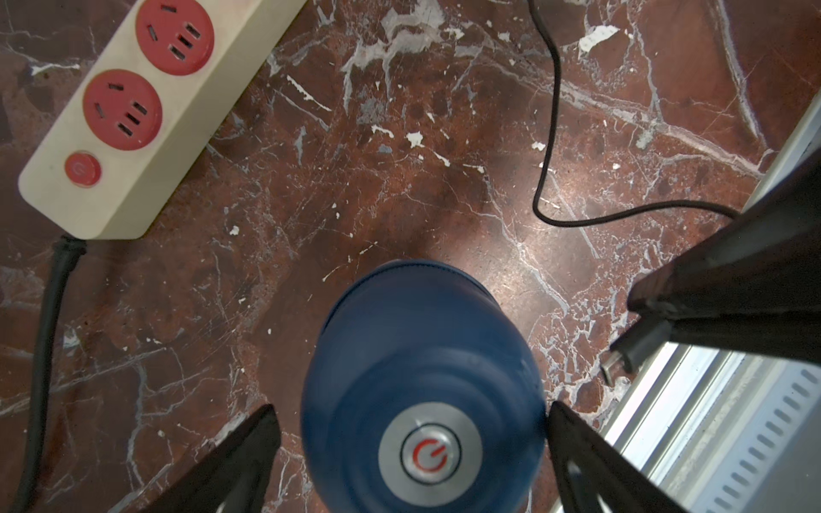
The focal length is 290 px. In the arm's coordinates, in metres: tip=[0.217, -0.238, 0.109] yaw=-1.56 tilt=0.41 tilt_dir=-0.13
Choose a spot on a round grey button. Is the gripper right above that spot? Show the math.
Round grey button: pixel (431, 451)
Going straight down, the gripper lands at: (408, 417)
Gap right in the image ≈ 0.006 m
Gap up in the image ≈ 0.000 m
Image right, in the arm's axes = (cos(yaw), sin(yaw)) = (cos(-1.56), sin(-1.56)) = (0.011, -1.000)
Image up, in the arm's axes = (-sin(yaw), cos(yaw)) = (1.000, 0.011)
Move = gap right × image right + gap up × image up = 0.006 × (0.011, -1.000) + 0.000 × (1.000, 0.011) = (0.000, -0.006) m
Goal = tip + move = (0.217, -0.238) + (0.000, -0.006) = (0.217, -0.244) m
Distance to move = √(0.000² + (-0.006)²) = 0.006 m
Lined up (within 0.02 m)? 0.006 < 0.02, so yes
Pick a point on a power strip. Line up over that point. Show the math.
Power strip: pixel (101, 189)
Going straight down, the gripper lands at: (408, 417)
Gap right in the image ≈ -0.155 m
Gap up in the image ≈ 0.081 m
Image right, in the arm's axes = (cos(yaw), sin(yaw)) = (cos(-1.56), sin(-1.56)) = (0.011, -1.000)
Image up, in the arm's axes = (-sin(yaw), cos(yaw)) = (1.000, 0.011)
Move = gap right × image right + gap up × image up = -0.155 × (0.011, -1.000) + 0.081 × (1.000, 0.011) = (0.079, 0.156) m
Goal = tip + move = (0.217, -0.238) + (0.079, 0.156) = (0.296, -0.082) m
Distance to move = √(0.079² + 0.156²) = 0.175 m
Lined up already (within 0.02 m)? 0.175 ≥ 0.02, so no
